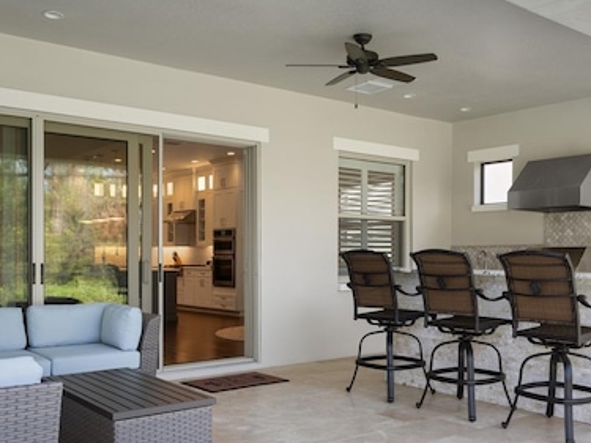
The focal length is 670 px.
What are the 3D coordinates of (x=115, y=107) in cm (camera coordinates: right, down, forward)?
(-157, -99, 583)

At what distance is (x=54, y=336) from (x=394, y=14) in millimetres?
3382

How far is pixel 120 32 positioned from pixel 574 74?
421cm

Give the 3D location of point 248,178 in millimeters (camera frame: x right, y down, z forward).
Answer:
(-488, -438, 6900)

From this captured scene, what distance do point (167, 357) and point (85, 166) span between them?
90.2 inches

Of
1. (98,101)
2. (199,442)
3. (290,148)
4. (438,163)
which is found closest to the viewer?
(199,442)

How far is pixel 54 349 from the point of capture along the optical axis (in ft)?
15.4

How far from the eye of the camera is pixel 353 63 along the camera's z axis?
520 centimetres

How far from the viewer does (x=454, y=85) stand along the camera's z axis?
22.5 ft

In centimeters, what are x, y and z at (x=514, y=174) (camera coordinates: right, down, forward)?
(262, -56, 803)

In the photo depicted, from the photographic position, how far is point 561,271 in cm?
404

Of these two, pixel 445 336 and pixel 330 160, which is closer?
pixel 445 336

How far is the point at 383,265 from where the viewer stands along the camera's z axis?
519cm

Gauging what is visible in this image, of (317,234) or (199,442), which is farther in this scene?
(317,234)

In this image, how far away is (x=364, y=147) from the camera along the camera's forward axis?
25.7ft

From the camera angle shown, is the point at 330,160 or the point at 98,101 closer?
the point at 98,101

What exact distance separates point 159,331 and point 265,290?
6.05 ft

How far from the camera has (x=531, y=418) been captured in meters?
4.77

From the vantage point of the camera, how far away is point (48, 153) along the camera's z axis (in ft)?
18.2

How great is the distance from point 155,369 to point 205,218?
7449 mm

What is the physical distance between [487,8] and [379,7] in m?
0.76

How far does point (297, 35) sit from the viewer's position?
5.28 meters

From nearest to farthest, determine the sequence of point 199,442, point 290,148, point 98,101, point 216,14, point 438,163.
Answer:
point 199,442 → point 216,14 → point 98,101 → point 290,148 → point 438,163
